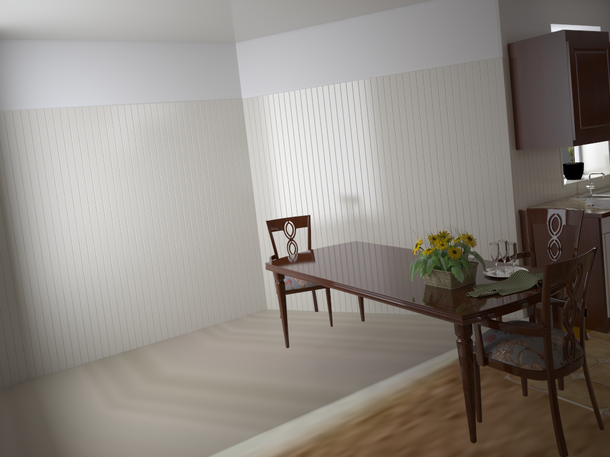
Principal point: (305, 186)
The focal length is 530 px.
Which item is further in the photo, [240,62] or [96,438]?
[240,62]

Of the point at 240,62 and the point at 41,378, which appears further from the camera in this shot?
the point at 240,62

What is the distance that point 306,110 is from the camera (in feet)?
14.8

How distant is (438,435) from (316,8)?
287cm

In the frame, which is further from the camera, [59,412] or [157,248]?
[157,248]

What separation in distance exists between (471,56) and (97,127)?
114 inches

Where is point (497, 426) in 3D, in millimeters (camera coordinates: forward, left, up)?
(2573, -942, -1177)

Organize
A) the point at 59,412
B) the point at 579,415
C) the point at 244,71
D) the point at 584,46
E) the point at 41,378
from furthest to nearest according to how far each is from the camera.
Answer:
the point at 244,71 → the point at 41,378 → the point at 584,46 → the point at 59,412 → the point at 579,415

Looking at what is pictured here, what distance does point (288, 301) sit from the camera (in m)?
4.79

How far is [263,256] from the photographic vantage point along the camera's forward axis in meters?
4.84

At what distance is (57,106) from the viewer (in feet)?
12.9

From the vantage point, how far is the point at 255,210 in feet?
15.8

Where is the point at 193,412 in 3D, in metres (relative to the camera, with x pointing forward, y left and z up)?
(3.06, 0.65, -1.32)

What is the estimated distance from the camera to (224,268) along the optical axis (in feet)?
15.3

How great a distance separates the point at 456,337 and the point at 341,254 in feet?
3.75

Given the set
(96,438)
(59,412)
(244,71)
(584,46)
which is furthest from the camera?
(244,71)

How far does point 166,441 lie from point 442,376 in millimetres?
1617

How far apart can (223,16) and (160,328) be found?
2.53m

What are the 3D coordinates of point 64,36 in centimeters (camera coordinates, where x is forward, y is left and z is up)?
(382, 175, 109)

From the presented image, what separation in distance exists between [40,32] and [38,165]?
0.94 meters

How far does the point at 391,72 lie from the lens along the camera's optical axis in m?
4.17

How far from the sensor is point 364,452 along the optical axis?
2.49m

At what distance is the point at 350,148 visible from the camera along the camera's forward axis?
14.3ft
